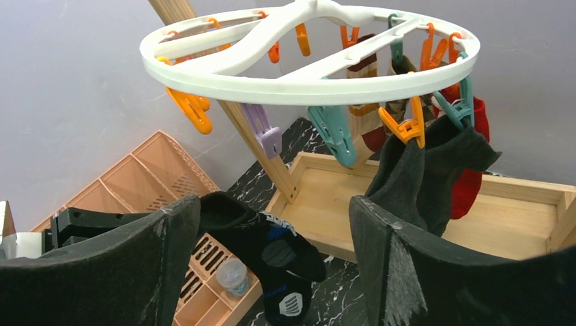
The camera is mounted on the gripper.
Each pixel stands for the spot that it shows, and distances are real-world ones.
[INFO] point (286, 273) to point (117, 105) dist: 49.2 centimeters
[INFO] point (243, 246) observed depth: 32.4 centimeters
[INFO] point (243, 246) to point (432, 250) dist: 27.2 centimeters
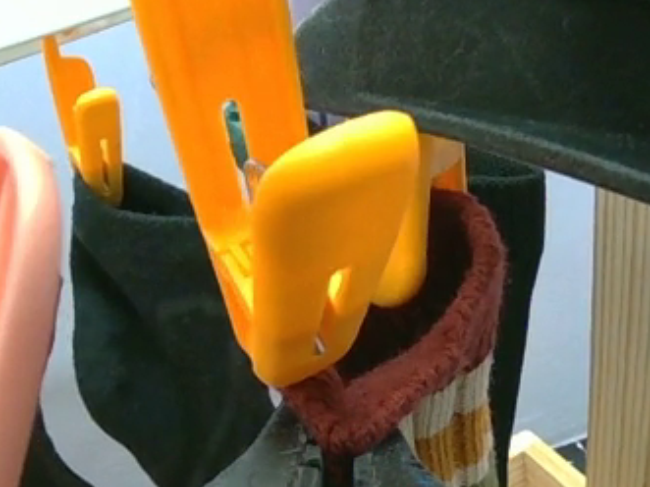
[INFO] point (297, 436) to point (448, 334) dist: 2.9 centimeters
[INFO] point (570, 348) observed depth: 62.1 centimeters
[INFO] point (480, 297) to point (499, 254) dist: 1.0 centimeters
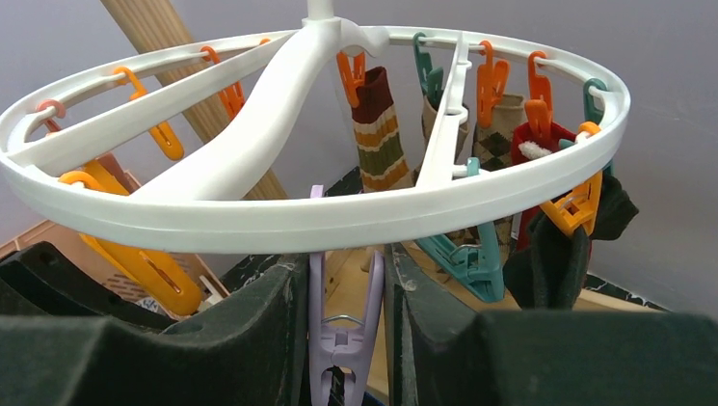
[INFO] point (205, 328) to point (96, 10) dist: 61.4 centimeters
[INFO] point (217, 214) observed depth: 11.8 centimeters
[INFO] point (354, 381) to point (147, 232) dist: 8.4 centimeters
